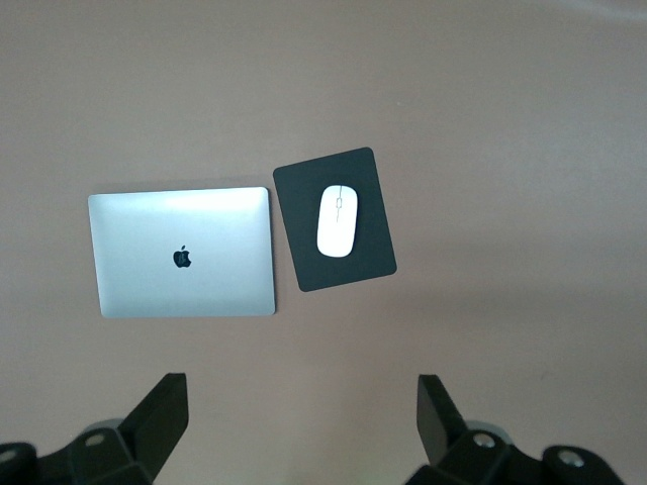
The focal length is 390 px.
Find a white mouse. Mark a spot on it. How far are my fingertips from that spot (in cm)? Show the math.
Where the fingertips would meet: pixel (302, 394), depth: about 16.4 cm
White mouse: pixel (338, 209), depth: about 61.2 cm
Ahead = object depth - fingertip depth = 61.2 - 16.4 = 44.8 cm
Right of the fingertips: about 2.8 cm
Down from the fingertips: about -12.0 cm
Straight-line distance = sqrt(ahead^2 + right^2 + down^2) = sqrt(44.8^2 + 2.8^2 + (-12.0)^2) = 46.5 cm
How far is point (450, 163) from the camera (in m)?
0.616
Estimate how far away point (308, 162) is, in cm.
62.6
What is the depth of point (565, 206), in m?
0.616
